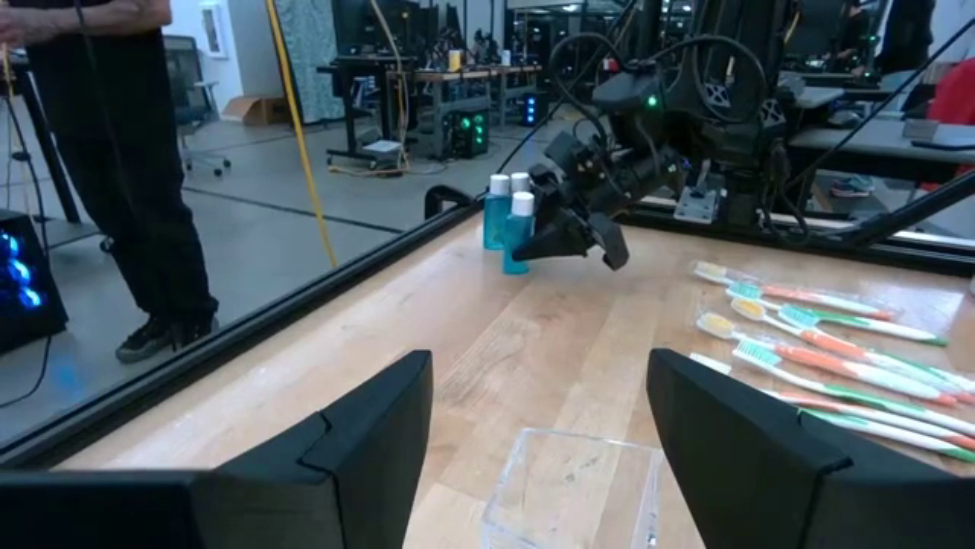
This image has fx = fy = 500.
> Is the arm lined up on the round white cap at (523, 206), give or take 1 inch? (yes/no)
no
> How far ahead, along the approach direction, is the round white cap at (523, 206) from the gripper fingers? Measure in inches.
16.7 inches more.
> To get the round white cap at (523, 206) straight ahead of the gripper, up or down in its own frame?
The gripper should go down.
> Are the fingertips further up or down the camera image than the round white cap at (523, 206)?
The fingertips are further down in the camera image.
